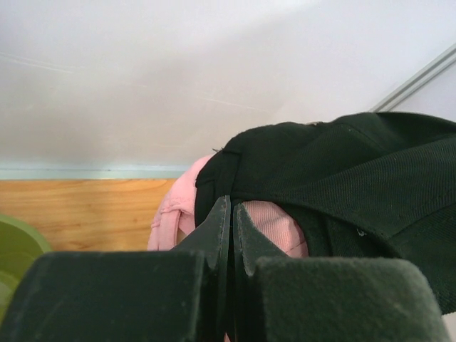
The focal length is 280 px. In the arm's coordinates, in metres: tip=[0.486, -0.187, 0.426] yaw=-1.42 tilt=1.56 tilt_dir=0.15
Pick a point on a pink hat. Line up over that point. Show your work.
Pink hat: pixel (174, 214)
Going straight down, the gripper lands at: (91, 328)
Offset right in the picture ≈ -0.016 m (as if seen from straight overhead; perspective puts the point's pixel right of the landing spot)
Offset up in the picture ≈ 0.013 m
Picture right, in the arm's axes = (cos(yaw), sin(yaw)) = (cos(-1.42), sin(-1.42)) = (0.150, -0.989)
Picture up, in the arm's axes = (-sin(yaw), cos(yaw)) = (0.989, 0.150)
Move = offset right × picture right + offset up × picture up = -0.016 × (0.150, -0.989) + 0.013 × (0.989, 0.150) = (0.010, 0.018) m
Target = tip + move = (0.486, -0.187) + (0.010, 0.018) = (0.496, -0.169) m
Length of the move = √(0.010² + 0.018²) = 0.021 m
Lined up to begin with (within 0.02 m)? 0.021 ≥ 0.02, so no
